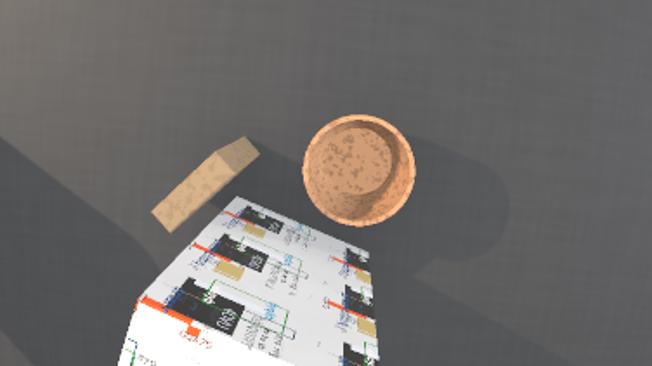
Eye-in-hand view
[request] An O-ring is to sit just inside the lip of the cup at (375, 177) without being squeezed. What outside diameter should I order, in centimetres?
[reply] 5.2
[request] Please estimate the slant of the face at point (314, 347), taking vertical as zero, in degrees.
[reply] 0
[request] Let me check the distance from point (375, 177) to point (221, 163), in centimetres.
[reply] 10.3
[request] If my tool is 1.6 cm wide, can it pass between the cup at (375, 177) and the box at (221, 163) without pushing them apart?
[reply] Yes.
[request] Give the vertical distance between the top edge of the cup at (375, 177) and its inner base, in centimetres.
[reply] 3.7
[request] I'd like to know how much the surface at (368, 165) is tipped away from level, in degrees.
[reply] 0
